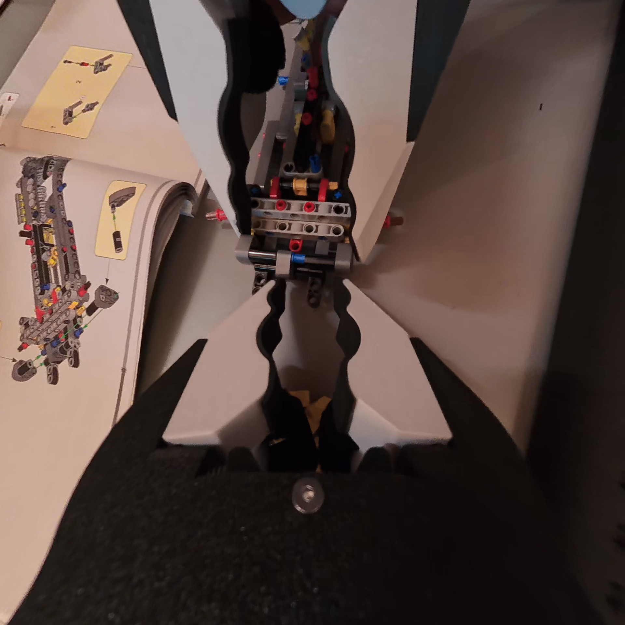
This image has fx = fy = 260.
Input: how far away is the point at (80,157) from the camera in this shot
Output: 18.9 cm.
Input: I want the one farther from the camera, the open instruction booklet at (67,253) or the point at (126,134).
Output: The point at (126,134).
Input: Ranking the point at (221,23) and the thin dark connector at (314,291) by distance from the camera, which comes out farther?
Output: The thin dark connector at (314,291).
